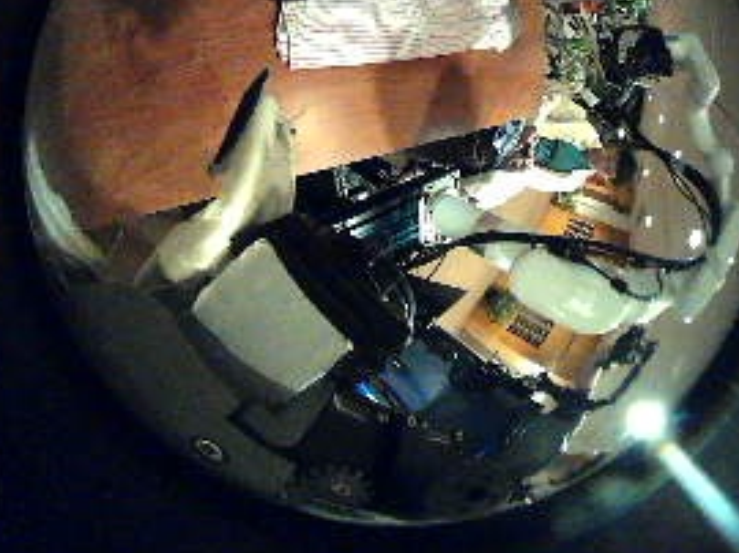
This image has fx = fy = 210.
**Question:** Which one's further back, pixel column 565, row 157 or pixel column 439, row 193?
**Answer:** pixel column 565, row 157

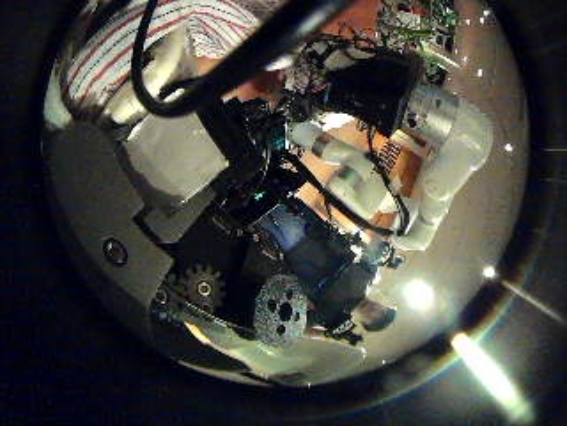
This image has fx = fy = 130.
**Question:** Which one's further back, pixel column 275, row 201 or pixel column 403, row 137?
**Answer:** pixel column 403, row 137

